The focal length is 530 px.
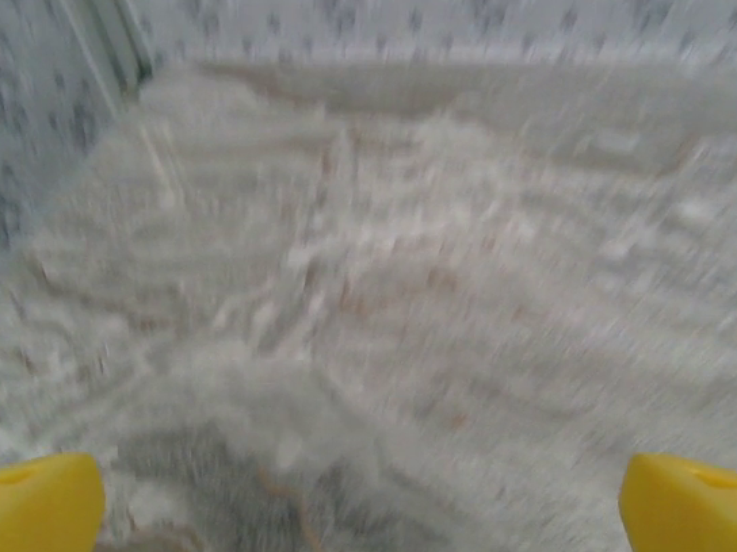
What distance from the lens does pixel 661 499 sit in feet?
0.270

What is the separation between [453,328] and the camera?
0.239 m

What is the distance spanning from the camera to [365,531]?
18.3cm

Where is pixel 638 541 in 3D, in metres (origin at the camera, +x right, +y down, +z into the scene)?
(0.045, 0.045, 0.089)

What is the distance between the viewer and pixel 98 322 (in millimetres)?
253

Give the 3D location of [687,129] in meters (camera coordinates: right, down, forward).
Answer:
(0.194, -0.089, 0.328)

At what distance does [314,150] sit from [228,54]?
166mm

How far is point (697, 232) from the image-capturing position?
10.60 inches

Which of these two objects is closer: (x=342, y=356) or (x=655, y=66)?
(x=342, y=356)

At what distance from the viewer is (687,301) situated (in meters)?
0.241

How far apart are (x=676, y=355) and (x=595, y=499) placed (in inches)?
3.01

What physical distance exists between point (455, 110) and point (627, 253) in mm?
154

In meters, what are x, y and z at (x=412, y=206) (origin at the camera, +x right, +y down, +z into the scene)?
(0.024, -0.038, 0.296)

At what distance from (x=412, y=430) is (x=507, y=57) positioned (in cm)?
31.0

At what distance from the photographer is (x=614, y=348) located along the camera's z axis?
227 millimetres

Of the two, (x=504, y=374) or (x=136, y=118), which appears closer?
(x=504, y=374)

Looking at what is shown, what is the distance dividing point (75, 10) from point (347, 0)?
0.210 meters

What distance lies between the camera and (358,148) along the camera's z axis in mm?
336

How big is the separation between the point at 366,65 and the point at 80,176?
220mm

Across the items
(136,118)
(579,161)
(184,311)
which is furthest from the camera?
(136,118)

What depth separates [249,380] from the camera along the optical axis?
0.226 metres

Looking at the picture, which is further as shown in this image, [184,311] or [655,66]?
[655,66]

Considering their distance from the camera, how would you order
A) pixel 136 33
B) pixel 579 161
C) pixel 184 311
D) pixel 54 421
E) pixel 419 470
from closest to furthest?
pixel 419 470 < pixel 54 421 < pixel 184 311 < pixel 579 161 < pixel 136 33
